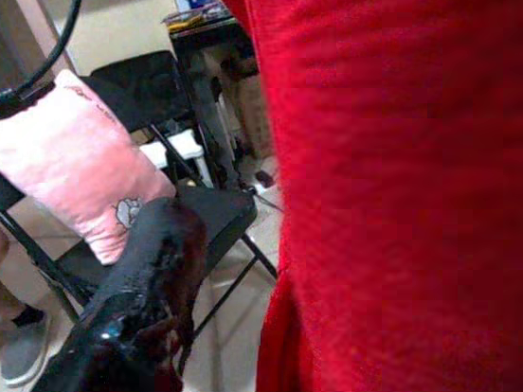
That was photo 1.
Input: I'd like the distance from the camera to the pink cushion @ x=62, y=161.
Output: 75.3 cm
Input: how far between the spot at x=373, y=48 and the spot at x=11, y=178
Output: 84.2 cm
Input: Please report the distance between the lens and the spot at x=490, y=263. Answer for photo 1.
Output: 6.4 cm
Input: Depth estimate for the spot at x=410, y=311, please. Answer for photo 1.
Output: 7.1 cm
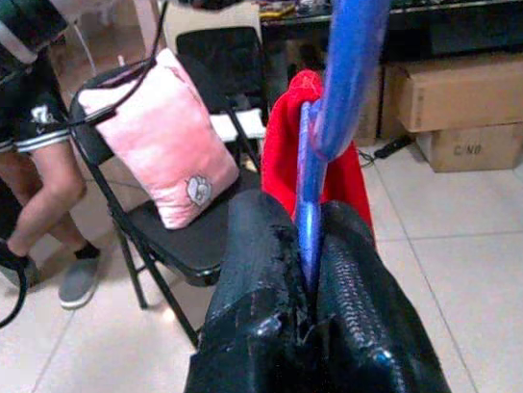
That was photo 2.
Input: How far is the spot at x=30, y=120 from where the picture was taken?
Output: 102.9 cm
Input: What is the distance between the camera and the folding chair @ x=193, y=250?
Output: 87.4 cm
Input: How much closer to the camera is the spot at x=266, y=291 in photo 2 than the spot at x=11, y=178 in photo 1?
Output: 67.6 cm
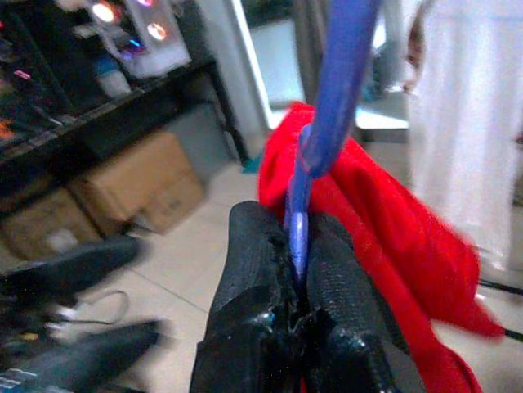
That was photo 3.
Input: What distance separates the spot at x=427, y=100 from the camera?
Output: 73.2 cm
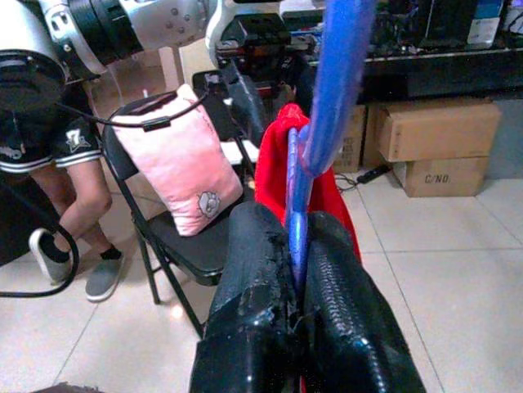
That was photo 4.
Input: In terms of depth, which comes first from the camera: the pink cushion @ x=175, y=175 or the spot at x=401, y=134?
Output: the pink cushion @ x=175, y=175
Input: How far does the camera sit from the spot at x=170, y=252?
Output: 90.5 cm
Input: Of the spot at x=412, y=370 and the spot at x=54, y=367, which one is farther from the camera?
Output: the spot at x=54, y=367
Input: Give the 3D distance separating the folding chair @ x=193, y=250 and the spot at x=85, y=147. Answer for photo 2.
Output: 34.7 cm
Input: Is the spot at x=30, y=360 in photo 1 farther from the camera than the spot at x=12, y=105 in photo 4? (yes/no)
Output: yes
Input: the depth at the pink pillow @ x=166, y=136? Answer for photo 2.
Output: 87.9 cm
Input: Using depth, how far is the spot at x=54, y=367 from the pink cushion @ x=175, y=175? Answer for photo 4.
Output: 73.8 cm
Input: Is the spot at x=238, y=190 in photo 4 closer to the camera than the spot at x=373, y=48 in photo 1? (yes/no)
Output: no
